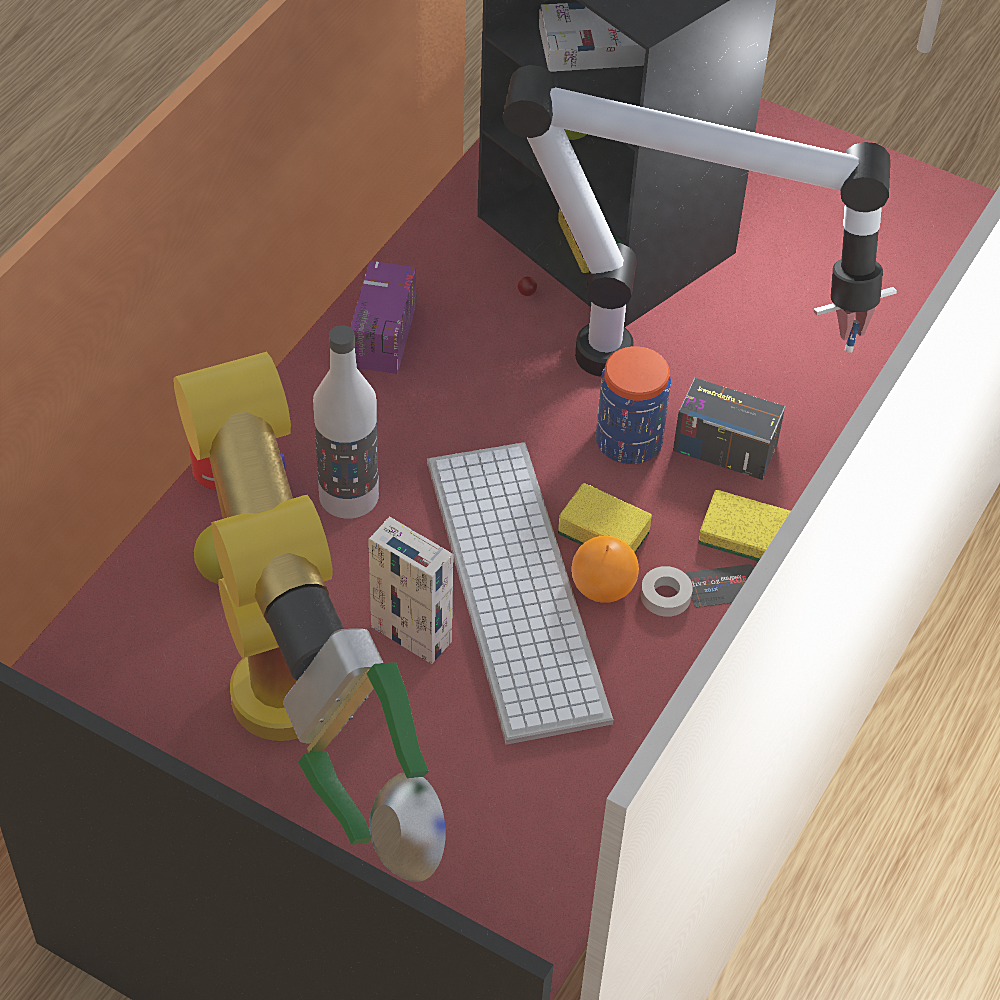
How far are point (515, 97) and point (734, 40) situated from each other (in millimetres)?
319

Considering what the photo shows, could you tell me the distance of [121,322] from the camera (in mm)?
2879

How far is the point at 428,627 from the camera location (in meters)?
2.522

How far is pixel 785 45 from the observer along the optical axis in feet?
13.888

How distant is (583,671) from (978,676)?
3.272ft

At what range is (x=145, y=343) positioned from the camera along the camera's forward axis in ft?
9.724

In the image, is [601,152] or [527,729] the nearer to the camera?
[527,729]

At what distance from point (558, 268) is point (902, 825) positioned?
96.3 cm

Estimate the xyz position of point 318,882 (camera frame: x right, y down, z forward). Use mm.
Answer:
(-197, 415, 2329)

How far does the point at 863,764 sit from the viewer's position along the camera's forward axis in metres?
3.215

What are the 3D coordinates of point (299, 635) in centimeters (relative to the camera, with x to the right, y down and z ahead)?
(-19.7, 13.3, 211.1)

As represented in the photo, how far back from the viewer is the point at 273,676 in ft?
8.008

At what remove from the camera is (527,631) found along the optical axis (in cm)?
259.5

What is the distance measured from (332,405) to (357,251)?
0.954 meters

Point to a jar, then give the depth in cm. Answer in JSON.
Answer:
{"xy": [633, 405], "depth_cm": 268.2}

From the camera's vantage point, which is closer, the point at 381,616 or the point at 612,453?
the point at 381,616

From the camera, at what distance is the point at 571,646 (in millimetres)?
2580

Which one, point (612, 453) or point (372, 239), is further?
point (372, 239)

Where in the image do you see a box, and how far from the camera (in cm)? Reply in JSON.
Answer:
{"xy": [728, 428], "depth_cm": 272.0}
